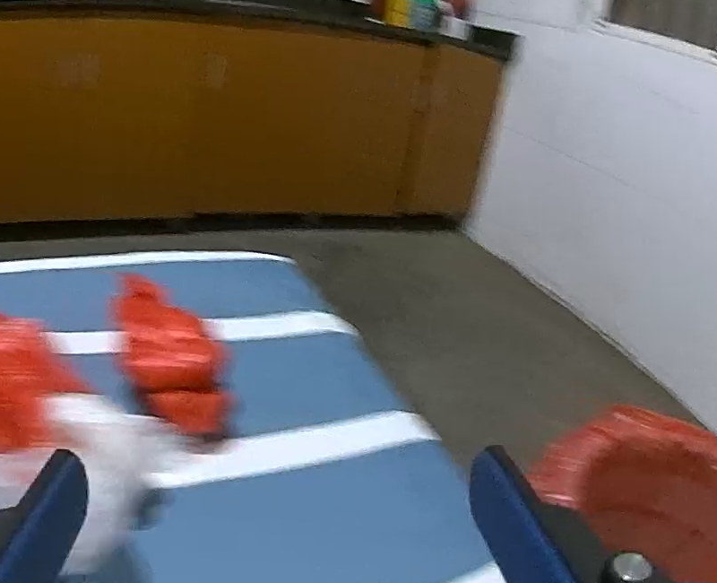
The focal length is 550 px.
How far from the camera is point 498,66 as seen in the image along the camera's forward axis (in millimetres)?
1979

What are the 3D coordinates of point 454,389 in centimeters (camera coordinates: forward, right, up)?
(129.3, 23.4, -23.2)

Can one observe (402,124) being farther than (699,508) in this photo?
Yes

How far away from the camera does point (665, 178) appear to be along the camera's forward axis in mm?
1475

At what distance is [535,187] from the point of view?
195.9 centimetres

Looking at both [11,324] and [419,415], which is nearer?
[11,324]

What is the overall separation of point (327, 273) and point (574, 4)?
1322 mm

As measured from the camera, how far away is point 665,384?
1.50 m

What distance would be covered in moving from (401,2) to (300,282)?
191.2 centimetres

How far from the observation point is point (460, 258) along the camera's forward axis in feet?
6.72

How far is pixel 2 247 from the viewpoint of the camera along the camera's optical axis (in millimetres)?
1408

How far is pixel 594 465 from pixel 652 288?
140.4 centimetres

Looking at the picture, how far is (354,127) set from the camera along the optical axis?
6.046 ft

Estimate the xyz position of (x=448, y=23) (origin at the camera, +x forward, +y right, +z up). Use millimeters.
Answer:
(2031, 392, 1079)

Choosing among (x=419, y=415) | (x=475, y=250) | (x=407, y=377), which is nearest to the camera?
(x=419, y=415)

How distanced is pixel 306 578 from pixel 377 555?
0.04 metres

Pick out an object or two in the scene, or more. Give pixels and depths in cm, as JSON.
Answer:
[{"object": "red-lined bin", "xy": [697, 518], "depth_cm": 39.7}]

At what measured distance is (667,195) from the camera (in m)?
1.48
